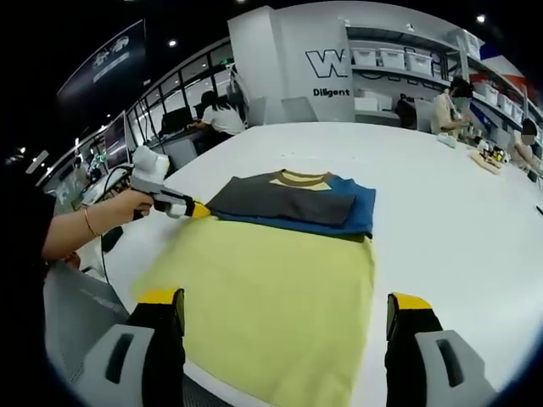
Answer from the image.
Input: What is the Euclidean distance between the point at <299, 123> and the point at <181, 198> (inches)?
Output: Close to 36.5 inches.
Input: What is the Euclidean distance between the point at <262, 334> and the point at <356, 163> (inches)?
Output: Close to 18.2 inches.
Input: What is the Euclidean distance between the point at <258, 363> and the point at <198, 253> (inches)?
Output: Close to 8.2 inches.
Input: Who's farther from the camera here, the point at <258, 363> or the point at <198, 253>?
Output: The point at <198, 253> is farther.
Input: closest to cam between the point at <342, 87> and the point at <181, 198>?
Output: The point at <181, 198>, it seems.
